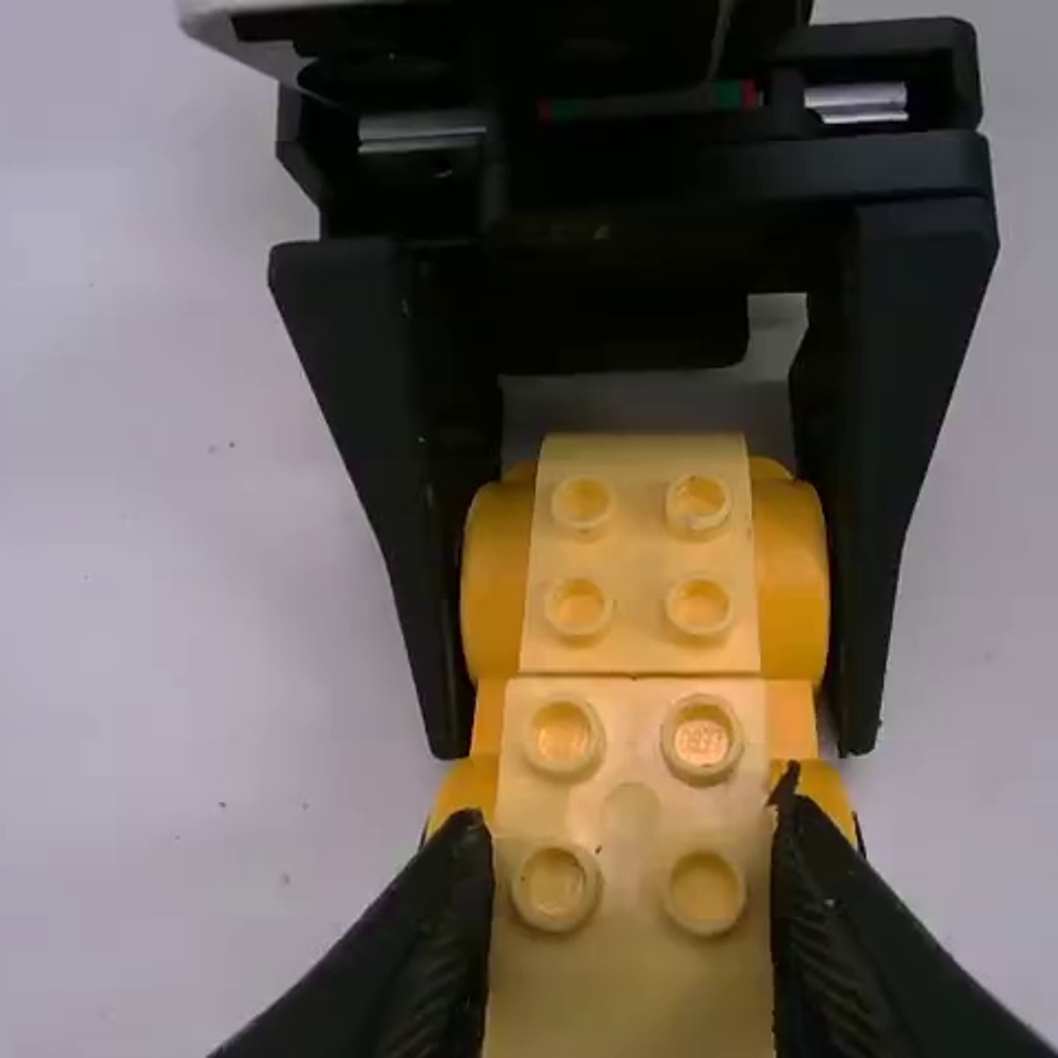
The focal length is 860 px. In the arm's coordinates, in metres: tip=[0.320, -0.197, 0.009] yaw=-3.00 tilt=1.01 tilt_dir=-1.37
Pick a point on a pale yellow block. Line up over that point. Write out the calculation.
Pale yellow block: at (633, 970)
Going straight down, the gripper lands at: (636, 855)
Gap right in the image ≈ -0.001 m
Gap up in the image ≈ -0.012 m
Image right, in the arm's axes = (cos(yaw), sin(yaw)) = (cos(-3.00), sin(-3.00)) = (-0.990, -0.141)
Image up, in the arm's axes = (-sin(yaw), cos(yaw)) = (0.141, -0.990)
Move = gap right × image right + gap up × image up = -0.001 × (-0.990, -0.141) + (-0.012) × (0.141, -0.990) = (-0.001, 0.012) m
Goal = tip + move = (0.320, -0.197) + (-0.001, 0.012) = (0.319, -0.185) m
Length of the move = √((-0.001)² + 0.012²) = 0.012 m
Lined up already (within 0.02 m)? 0.012 < 0.02, so yes
